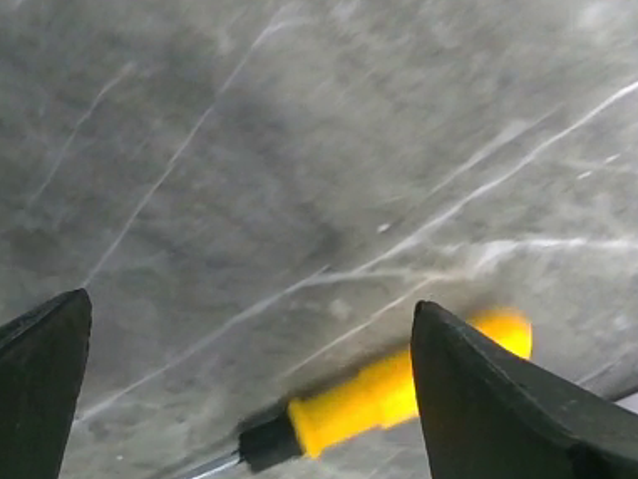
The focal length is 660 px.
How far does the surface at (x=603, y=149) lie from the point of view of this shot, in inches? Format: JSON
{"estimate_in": 8.5}
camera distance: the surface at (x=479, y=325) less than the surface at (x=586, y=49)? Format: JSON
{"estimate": false}
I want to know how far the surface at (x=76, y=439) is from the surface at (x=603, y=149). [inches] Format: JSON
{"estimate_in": 7.3}
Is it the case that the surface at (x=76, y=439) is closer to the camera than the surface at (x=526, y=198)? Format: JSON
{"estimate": true}
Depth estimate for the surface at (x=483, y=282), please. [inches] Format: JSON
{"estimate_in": 8.8}
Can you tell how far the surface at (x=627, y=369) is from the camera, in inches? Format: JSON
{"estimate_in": 11.7}
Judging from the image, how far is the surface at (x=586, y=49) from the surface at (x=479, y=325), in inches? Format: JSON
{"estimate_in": 3.8}
